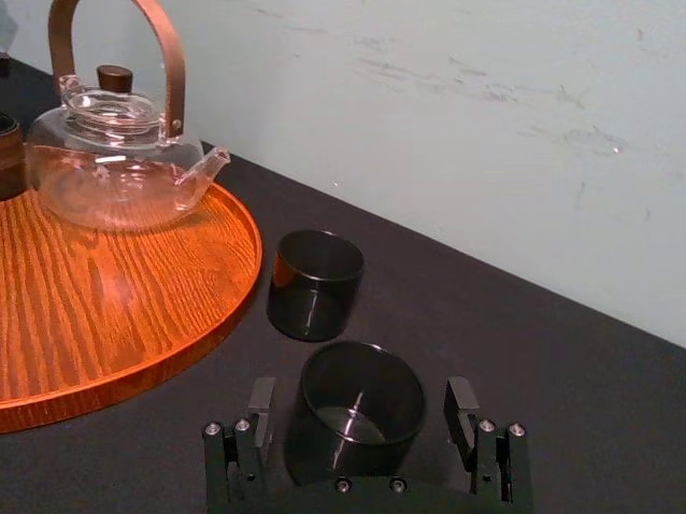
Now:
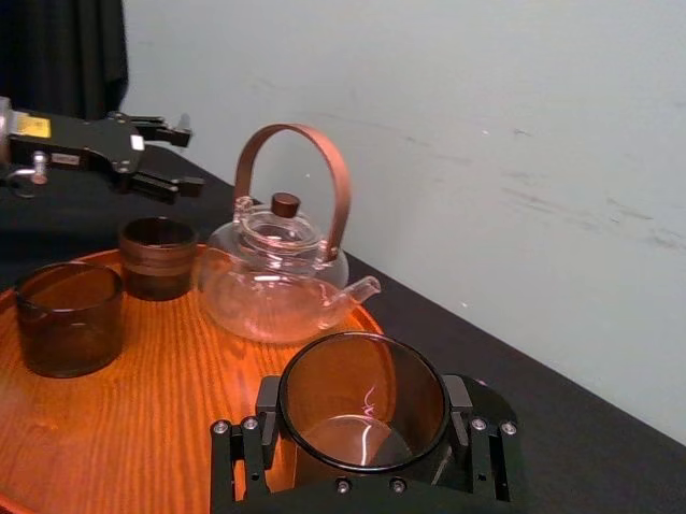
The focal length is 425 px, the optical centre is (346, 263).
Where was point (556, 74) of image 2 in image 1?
out of view
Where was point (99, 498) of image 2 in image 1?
out of view
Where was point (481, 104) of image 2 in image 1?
out of view
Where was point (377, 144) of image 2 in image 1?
[228, 20]
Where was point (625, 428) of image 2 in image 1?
[473, 270]
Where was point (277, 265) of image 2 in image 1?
[119, 144]
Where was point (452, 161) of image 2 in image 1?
[306, 33]
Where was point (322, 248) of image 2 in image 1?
[162, 122]
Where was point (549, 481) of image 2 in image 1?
[404, 315]
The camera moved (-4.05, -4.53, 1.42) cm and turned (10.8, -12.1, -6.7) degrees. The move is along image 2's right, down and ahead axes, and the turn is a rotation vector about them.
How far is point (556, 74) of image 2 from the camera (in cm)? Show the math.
Same point in image 1: out of view, so can't triangulate
Depth by eye ≈ 41.5 cm
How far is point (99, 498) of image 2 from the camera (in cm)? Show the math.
Same point in image 1: out of view, so can't triangulate
Depth by eye ≈ 23.4 cm
